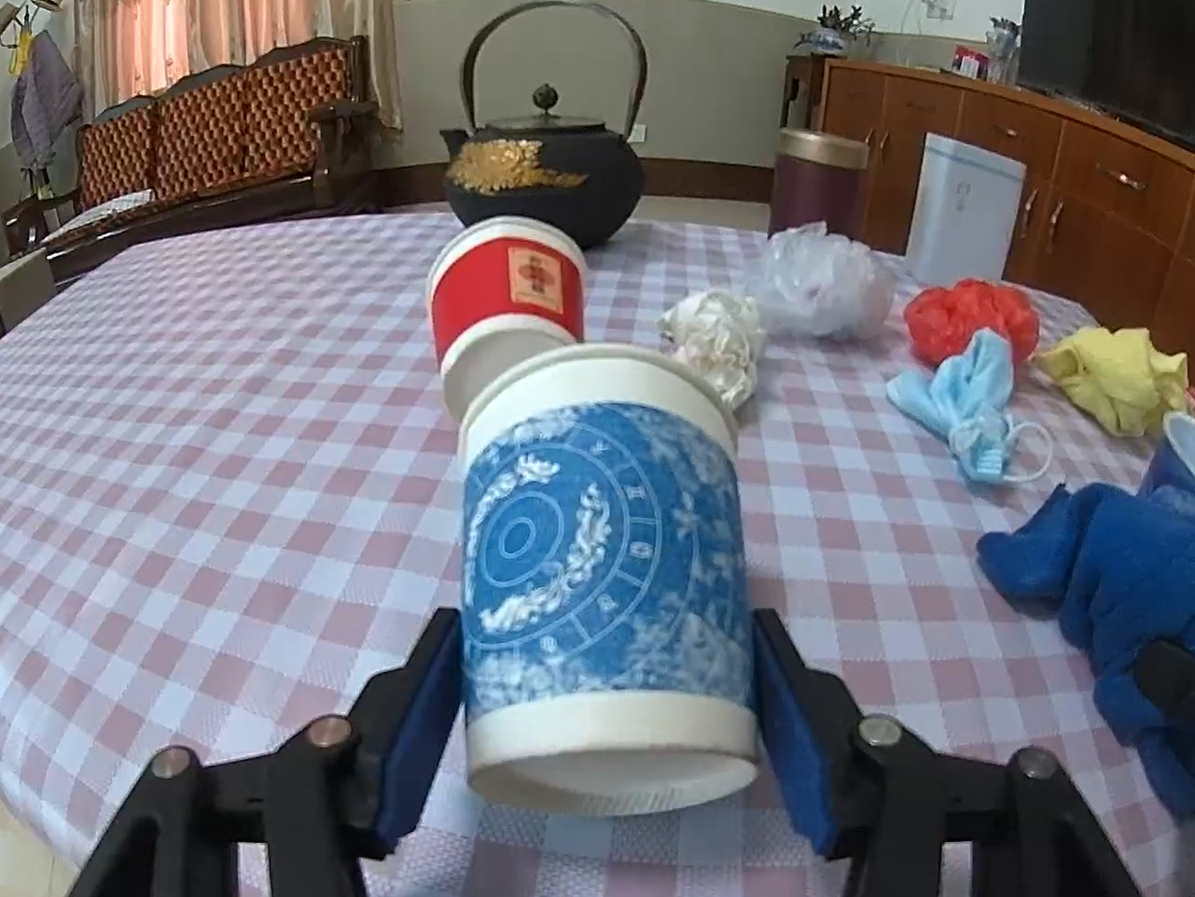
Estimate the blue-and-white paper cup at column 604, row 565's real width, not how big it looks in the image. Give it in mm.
54 millimeters
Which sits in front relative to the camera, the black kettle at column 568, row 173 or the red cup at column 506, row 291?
the red cup
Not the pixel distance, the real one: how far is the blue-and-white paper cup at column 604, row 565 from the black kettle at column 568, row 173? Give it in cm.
31.1 centimeters
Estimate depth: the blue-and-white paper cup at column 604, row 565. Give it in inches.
3.7 inches
